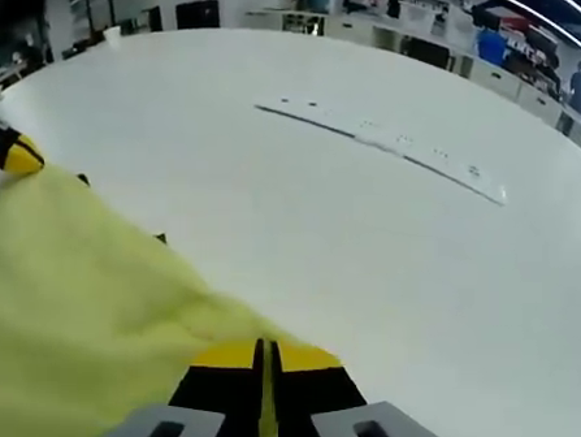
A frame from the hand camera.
Could you tell me how far apart the point at (502, 256) and the point at (295, 269) really are?
[1] 51.2 inches
[2] 12.8 inches
[3] 25.6 inches
[4] 6.4 inches
=> [4] 6.4 inches
which is nearer, the point at (295, 269) or the point at (306, 331)
[1] the point at (295, 269)
[2] the point at (306, 331)
=> [2] the point at (306, 331)
At what distance from the camera does the point at (358, 375) appear?
[1] 4.4 inches
[2] 8.4 inches
[3] 16.0 inches
=> [1] 4.4 inches
If I'm looking through this camera, how far away is the point at (247, 12)?
[1] 83.0 inches
[2] 43.4 inches
=> [1] 83.0 inches
